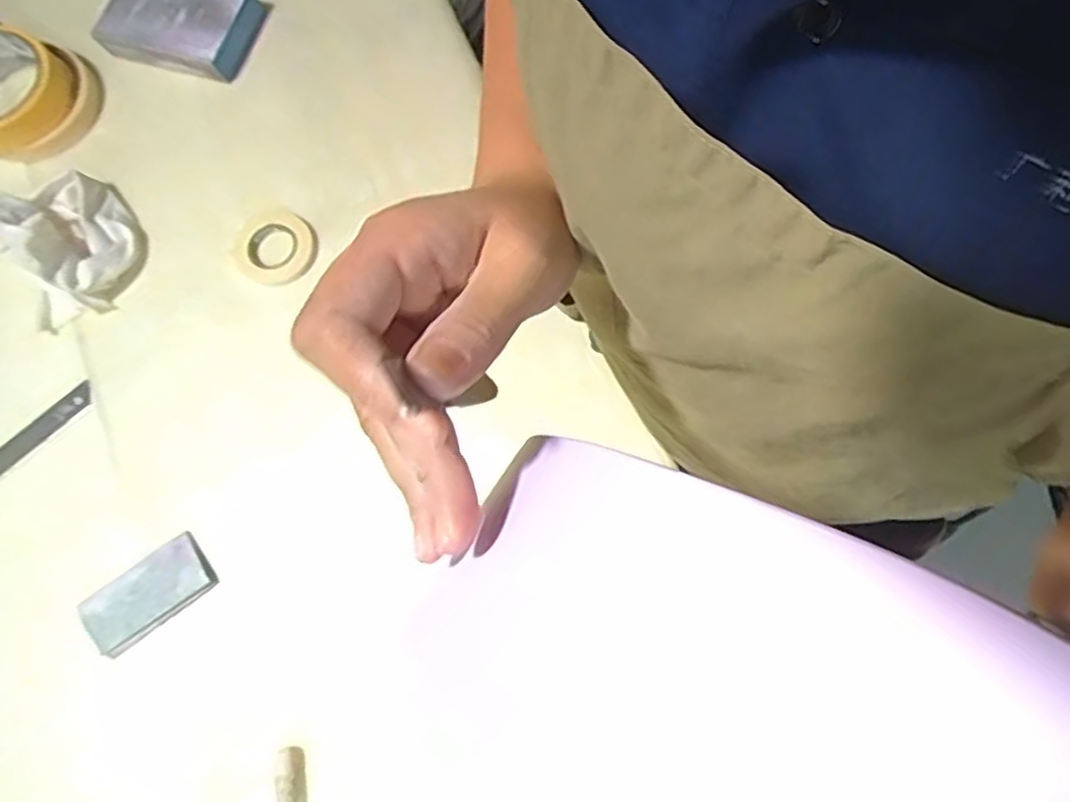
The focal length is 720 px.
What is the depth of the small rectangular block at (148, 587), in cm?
45.3
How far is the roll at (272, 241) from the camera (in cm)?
52.6
